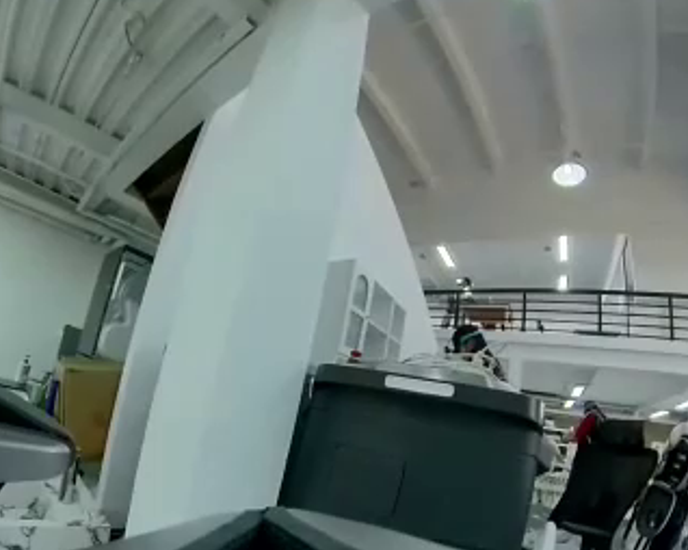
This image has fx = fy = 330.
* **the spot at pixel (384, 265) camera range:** 2479 mm.
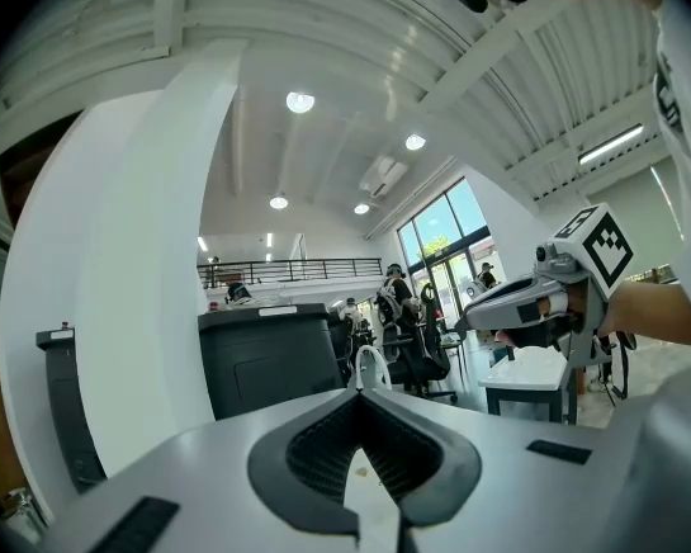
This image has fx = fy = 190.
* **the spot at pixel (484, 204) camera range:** 3382 mm.
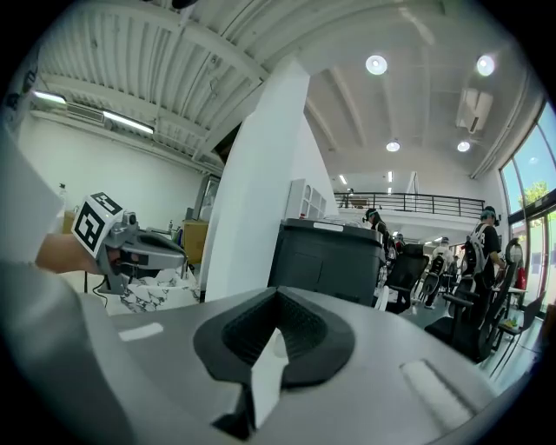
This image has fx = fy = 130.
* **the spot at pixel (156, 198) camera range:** 2371 mm.
